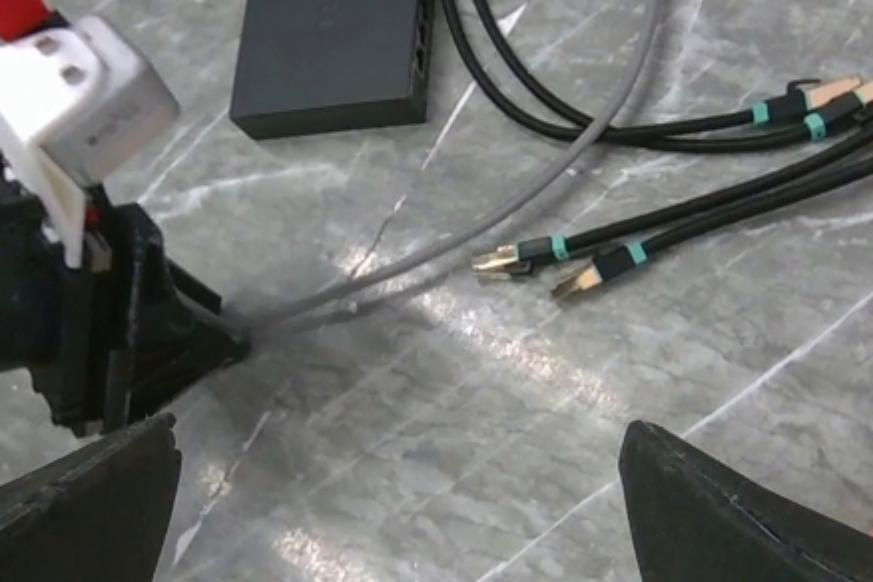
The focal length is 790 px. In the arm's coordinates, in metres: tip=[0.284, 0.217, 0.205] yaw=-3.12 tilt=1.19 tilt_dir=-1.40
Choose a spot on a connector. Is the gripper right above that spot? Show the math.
Connector: pixel (872, 96)
Where the gripper would land: (575, 515)
Gap right in the picture: about 0.132 m
Gap up in the picture: about 0.163 m
Picture right, in the arm's axes = (cos(yaw), sin(yaw)) = (cos(-3.12), sin(-3.12)) = (-1.000, -0.022)
Picture up, in the arm's axes = (-sin(yaw), cos(yaw)) = (0.022, -1.000)
Move = gap right * picture right + gap up * picture up = 0.132 * (-1.000, -0.022) + 0.163 * (0.022, -1.000) = (-0.128, -0.166) m
New position = tip + move = (0.284, 0.217) + (-0.128, -0.166) = (0.156, 0.051) m
Length of the move = sqrt((-0.128)^2 + (-0.166)^2) = 0.210 m
Lined up (within 0.02 m)? 0.210 >= 0.02, so no
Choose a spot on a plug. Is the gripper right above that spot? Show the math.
Plug: pixel (74, 98)
Where the gripper would land: (575, 515)
Gap right in the picture: about -0.113 m
Gap up in the picture: about 0.111 m
Picture right, in the arm's axes = (cos(yaw), sin(yaw)) = (cos(-3.12), sin(-3.12)) = (-1.000, -0.022)
Picture up, in the arm's axes = (-sin(yaw), cos(yaw)) = (0.022, -1.000)
Move = gap right * picture right + gap up * picture up = -0.113 * (-1.000, -0.022) + 0.111 * (0.022, -1.000) = (0.115, -0.109) m
New position = tip + move = (0.284, 0.217) + (0.115, -0.109) = (0.399, 0.108) m
Length of the move = sqrt(0.115^2 + (-0.109)^2) = 0.158 m
Lined up (within 0.02 m)? 0.158 >= 0.02, so no
